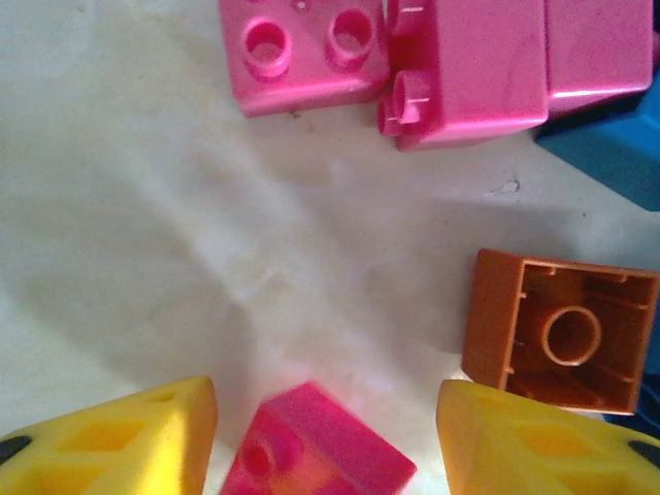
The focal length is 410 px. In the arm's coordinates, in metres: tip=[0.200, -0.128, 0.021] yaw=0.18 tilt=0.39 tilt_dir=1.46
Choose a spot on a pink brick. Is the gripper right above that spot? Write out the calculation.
Pink brick: pixel (330, 454)
Where the gripper would land: (321, 380)
Offset right in the picture ≈ 0.001 m
Offset up in the picture ≈ -0.012 m
Picture right, in the arm's axes = (cos(yaw), sin(yaw)) = (cos(0.18), sin(0.18)) = (0.984, 0.179)
Picture up, in the arm's axes = (-sin(yaw), cos(yaw)) = (-0.179, 0.984)
Move = offset right · picture right + offset up · picture up = 0.001 · (0.984, 0.179) + (-0.012) · (-0.179, 0.984) = (0.003, -0.012) m
New position = tip + move = (0.200, -0.128) + (0.003, -0.012) = (0.203, -0.140) m
Distance to move = √(0.003² + (-0.012)²) = 0.012 m
Lined up (within 0.02 m)? 0.012 < 0.02, so yes
